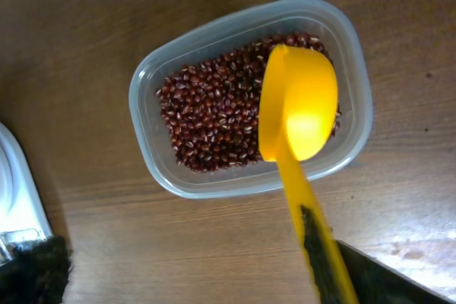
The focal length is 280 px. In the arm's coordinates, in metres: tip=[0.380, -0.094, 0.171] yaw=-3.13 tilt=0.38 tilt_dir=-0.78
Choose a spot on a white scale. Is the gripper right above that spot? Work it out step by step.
White scale: pixel (12, 227)
Spot straight below the gripper: (241, 175)
Error right in the image: about -0.294 m
Error up in the image: about -0.102 m
Image right, in the arm's axes = (cos(yaw), sin(yaw)) = (cos(-3.13), sin(-3.13)) = (-1.000, -0.012)
Image up, in the arm's axes = (-sin(yaw), cos(yaw)) = (0.012, -1.000)
Move = error right * image right + error up * image up = -0.294 * (-1.000, -0.012) + (-0.102) * (0.012, -1.000) = (0.293, 0.106) m
Target = tip + move = (0.380, -0.094) + (0.293, 0.106) = (0.673, 0.012) m
Distance to move = sqrt(0.293^2 + 0.106^2) = 0.312 m
Lined up (within 0.02 m)? 0.312 >= 0.02, so no
